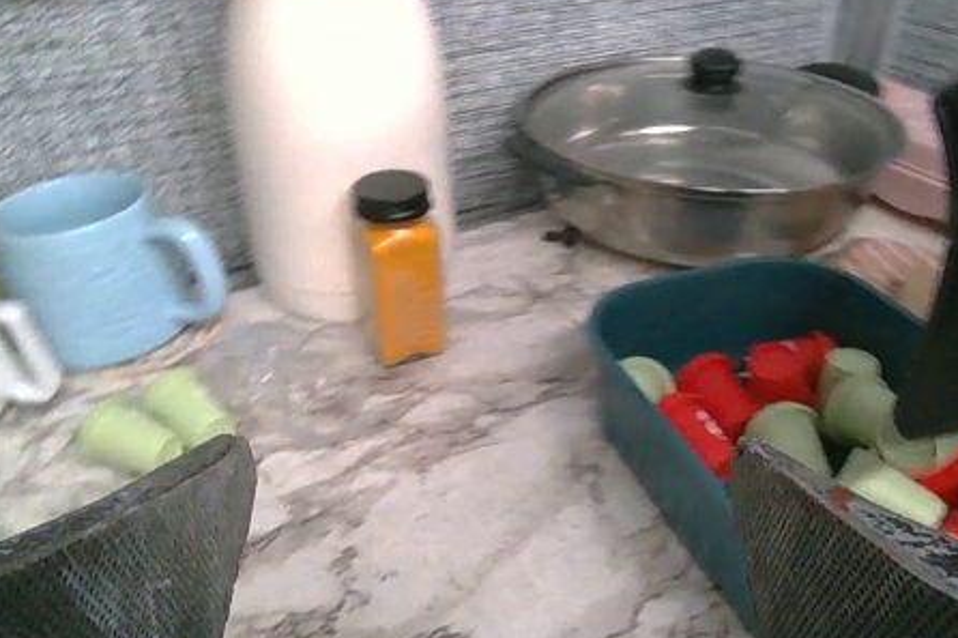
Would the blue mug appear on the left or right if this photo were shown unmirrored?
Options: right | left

left

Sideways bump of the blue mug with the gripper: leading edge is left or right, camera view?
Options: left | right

left

